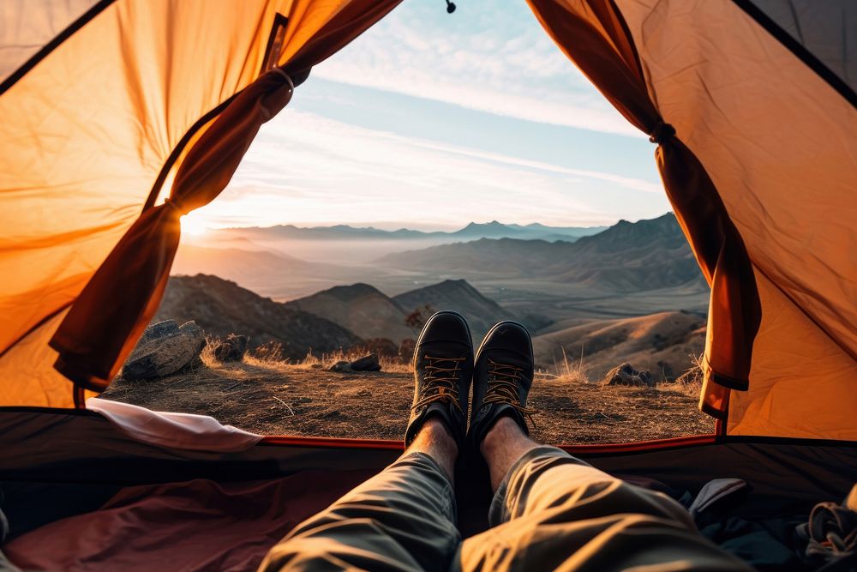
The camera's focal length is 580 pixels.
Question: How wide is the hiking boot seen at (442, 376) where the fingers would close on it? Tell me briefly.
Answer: That'd be about 0.11 meters.

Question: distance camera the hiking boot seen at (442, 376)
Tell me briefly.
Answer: I'd say 1.13 meters.

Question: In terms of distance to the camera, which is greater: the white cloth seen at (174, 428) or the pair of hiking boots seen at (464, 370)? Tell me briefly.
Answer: The pair of hiking boots is more distant.

